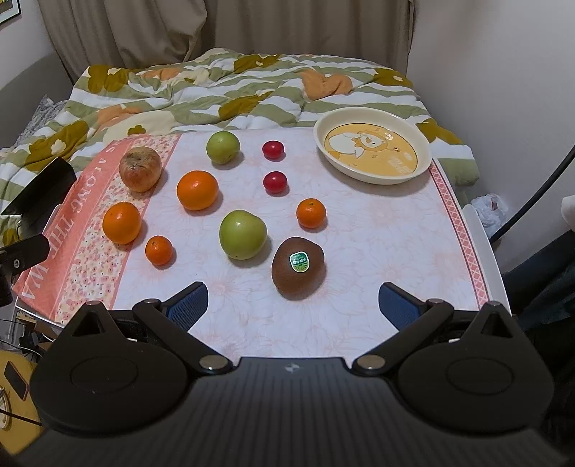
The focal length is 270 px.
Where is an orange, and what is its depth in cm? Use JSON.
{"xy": [122, 219], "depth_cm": 30.3}
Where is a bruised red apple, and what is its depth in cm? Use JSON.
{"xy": [140, 164], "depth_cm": 34.8}
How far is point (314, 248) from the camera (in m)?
0.283
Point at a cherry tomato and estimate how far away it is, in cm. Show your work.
Location: (274, 182)
Opposite edges: (265, 187), (286, 177)
Size in the image = sqrt((286 - 265)**2 + (187 - 177)**2) = 23 px
Actual size ~ 3.3 cm
Distance = focal length * actual size / size in the image = 270 * 3.3 / 23 = 38.7 cm
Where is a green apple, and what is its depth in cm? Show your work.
Location: (242, 231)
Opposite edges: (220, 224), (262, 246)
Size in the image = sqrt((262 - 220)**2 + (246 - 224)**2) = 47 px
Actual size ~ 5.3 cm
Distance = focal length * actual size / size in the image = 270 * 5.3 / 47 = 30.4 cm
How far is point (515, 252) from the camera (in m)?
0.634
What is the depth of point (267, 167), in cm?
41.6
